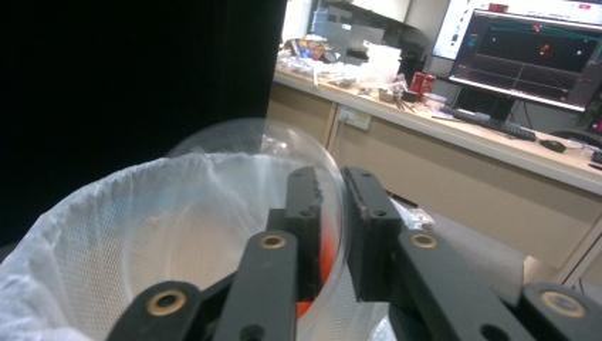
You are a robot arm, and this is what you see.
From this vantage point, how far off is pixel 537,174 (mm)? 1144 mm
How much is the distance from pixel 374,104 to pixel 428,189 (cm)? 45.9 cm
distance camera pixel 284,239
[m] 0.069 m
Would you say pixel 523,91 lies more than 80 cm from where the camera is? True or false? true
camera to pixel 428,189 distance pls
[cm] 140.3 cm
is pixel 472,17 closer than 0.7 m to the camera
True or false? false
